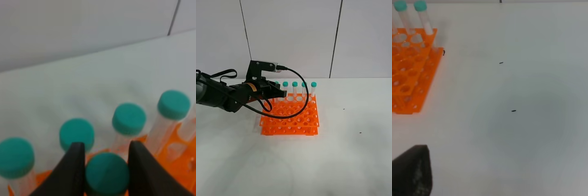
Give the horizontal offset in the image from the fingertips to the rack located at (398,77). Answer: 19.8 cm left
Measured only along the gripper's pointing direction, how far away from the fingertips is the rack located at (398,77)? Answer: around 34.6 cm
